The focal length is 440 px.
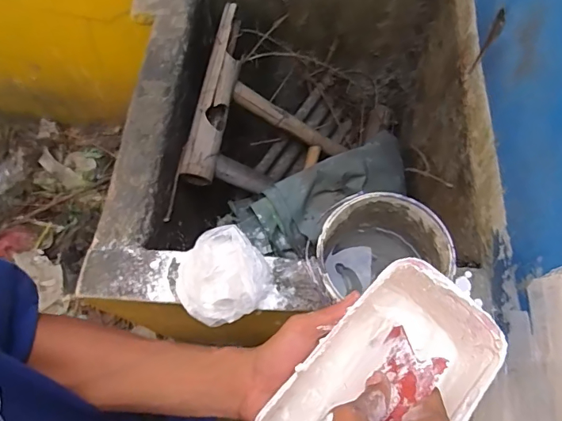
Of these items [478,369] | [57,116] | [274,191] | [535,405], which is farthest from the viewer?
[57,116]

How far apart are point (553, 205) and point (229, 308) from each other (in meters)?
0.507

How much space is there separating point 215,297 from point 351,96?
1067mm

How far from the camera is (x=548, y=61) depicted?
0.636 meters

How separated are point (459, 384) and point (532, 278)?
34.7 cm

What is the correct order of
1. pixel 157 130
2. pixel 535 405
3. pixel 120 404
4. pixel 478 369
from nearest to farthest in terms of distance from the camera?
1. pixel 478 369
2. pixel 120 404
3. pixel 535 405
4. pixel 157 130

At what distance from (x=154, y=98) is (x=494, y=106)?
2.271 ft

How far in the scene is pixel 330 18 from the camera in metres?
1.265

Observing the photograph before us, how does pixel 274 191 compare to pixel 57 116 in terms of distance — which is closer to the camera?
pixel 274 191

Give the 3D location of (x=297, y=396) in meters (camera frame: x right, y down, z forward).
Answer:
(0.013, 0.147, 0.347)

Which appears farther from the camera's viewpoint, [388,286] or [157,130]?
[157,130]

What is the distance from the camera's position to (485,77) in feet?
2.738

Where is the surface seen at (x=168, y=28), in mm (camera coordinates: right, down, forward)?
(-268, -435, 1063)

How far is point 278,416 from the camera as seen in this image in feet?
1.111

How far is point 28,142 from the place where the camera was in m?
1.879

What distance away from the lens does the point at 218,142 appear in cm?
105.0

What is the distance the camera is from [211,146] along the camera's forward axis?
1017 mm

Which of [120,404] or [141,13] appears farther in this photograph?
[141,13]

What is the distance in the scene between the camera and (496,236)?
74.2 centimetres

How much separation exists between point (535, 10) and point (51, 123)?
180.3 cm

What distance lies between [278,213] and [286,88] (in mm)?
543

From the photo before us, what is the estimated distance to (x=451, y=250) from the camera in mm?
601

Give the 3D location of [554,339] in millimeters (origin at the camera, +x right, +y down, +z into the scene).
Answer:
(346, 163, 546)
